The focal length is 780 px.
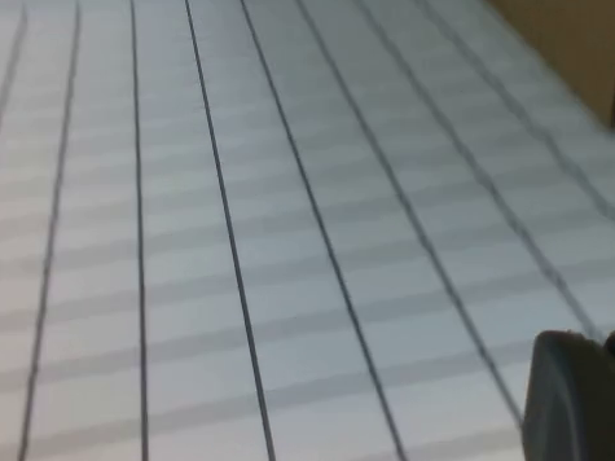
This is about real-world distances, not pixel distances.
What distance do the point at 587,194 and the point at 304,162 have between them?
0.17 m

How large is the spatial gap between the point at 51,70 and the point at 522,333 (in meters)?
0.45

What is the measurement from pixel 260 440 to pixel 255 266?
0.387 ft

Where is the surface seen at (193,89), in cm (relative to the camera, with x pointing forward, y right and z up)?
(59.8, -8.7, 10.8)

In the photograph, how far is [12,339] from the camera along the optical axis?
1.253 ft

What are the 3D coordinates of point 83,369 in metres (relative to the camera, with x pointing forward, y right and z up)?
(0.362, -0.104, -0.064)

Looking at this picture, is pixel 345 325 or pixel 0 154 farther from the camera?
pixel 0 154

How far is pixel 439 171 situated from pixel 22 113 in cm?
31.4

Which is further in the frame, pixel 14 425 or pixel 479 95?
pixel 479 95

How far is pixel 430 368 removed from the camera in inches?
13.80

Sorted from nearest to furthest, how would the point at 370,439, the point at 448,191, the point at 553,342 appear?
the point at 553,342
the point at 370,439
the point at 448,191

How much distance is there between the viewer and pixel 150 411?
1.110ft

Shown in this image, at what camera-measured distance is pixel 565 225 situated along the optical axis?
0.43 metres

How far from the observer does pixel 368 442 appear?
1.047ft

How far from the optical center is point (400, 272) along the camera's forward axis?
40.7 centimetres

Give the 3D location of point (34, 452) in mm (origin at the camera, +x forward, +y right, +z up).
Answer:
(323, -112, -92)

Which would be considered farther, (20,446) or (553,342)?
(20,446)

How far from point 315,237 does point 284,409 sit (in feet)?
0.41

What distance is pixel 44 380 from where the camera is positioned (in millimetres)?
358

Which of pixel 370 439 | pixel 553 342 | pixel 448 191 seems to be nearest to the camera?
pixel 553 342

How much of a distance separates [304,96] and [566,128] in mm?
184

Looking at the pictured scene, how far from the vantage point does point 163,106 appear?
0.58 meters

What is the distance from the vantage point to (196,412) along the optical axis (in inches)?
13.25
